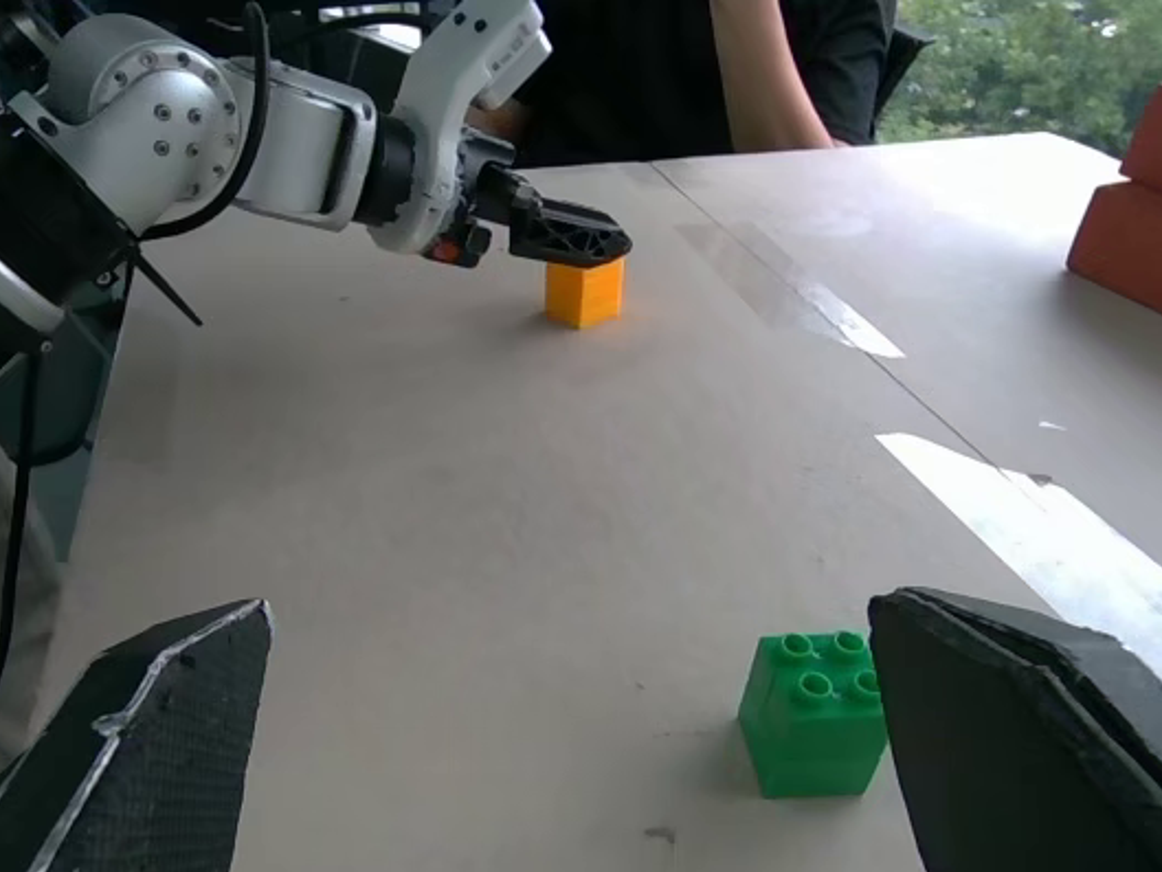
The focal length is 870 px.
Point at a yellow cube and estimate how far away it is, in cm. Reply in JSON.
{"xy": [583, 297], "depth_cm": 46.9}
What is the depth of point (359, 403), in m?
0.418
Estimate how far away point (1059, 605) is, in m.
0.309
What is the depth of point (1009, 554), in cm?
33.0
